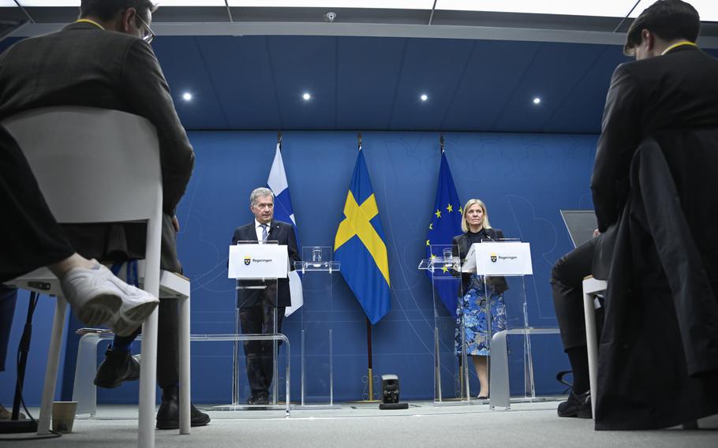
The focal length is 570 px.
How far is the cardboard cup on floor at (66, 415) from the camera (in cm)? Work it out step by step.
Opposite edges: (64, 401), (64, 433)
True size ≈ 10.6 cm
Size in the image = 433 - 401 = 32 px
Distance = focal length × true size / size in the image = 570 × 10.6 / 32 = 188.8 cm
